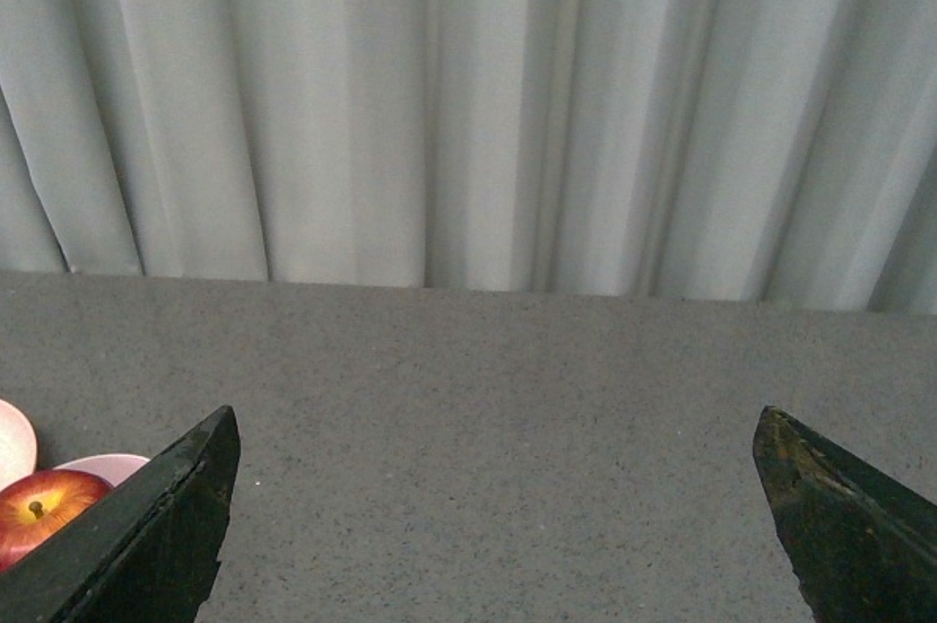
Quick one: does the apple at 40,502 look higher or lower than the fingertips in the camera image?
lower
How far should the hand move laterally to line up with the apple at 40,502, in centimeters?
left by 21.4 cm
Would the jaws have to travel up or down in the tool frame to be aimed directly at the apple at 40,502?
down
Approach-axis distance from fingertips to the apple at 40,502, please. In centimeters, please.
14.6 cm
